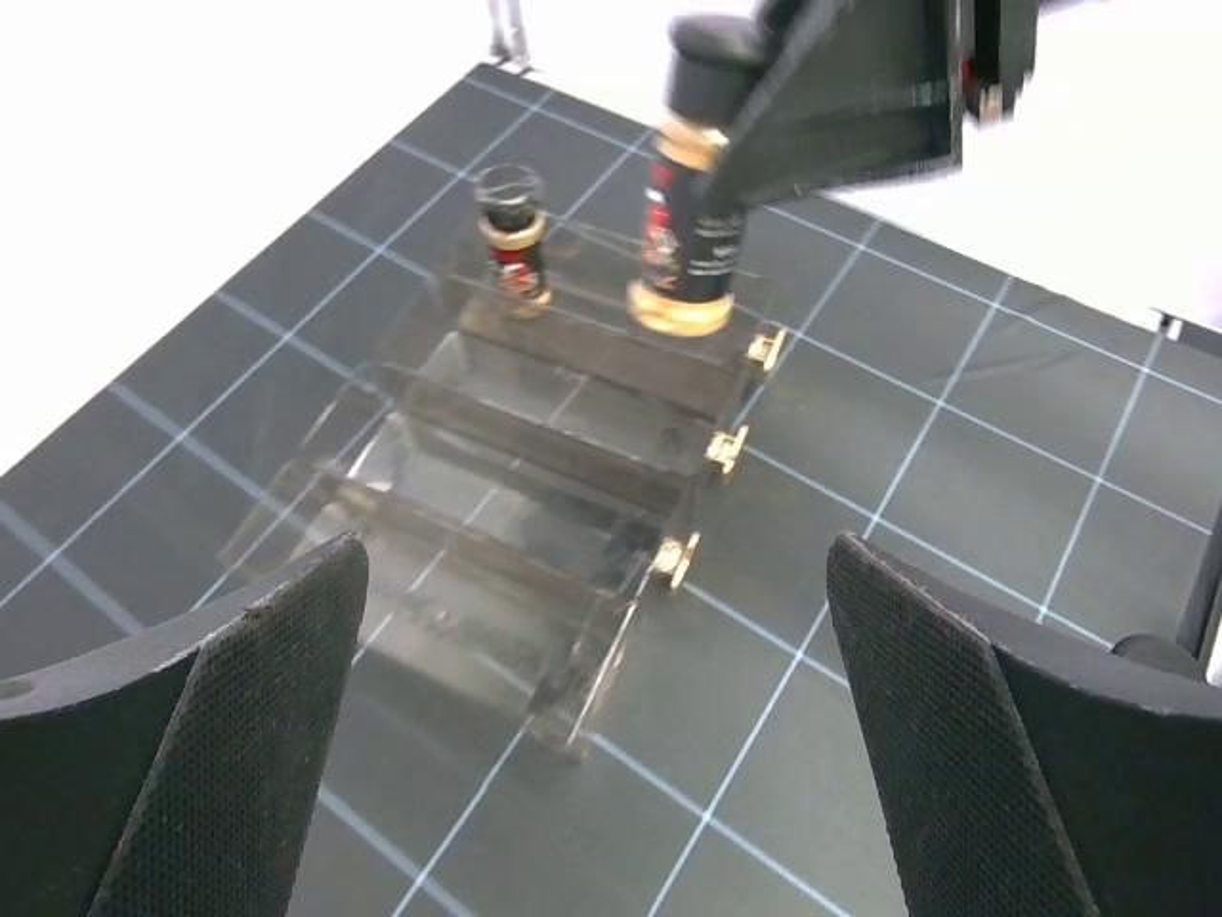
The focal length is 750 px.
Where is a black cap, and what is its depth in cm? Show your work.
Position in the image: (718, 65)
Endpoints: (672, 68), (762, 73)
Size in pixels = √((762 − 672)² + (73 − 68)²) = 90 px
Actual size ≈ 2.8 cm
Depth = focal length × actual size ÷ size in pixels = 750 × 2.8 ÷ 90 = 23.3 cm
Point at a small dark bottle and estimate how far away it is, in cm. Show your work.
Position in the image: (506, 190)
Endpoints: (486, 242), (543, 236)
Size in pixels = √((543 − 486)² + (242 − 236)²) = 57 px
Actual size ≈ 3.8 cm
Depth = focal length × actual size ÷ size in pixels = 750 × 3.8 ÷ 57 = 50.0 cm
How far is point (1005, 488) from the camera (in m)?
0.48
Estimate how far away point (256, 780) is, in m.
0.10
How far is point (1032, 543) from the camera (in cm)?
46.4
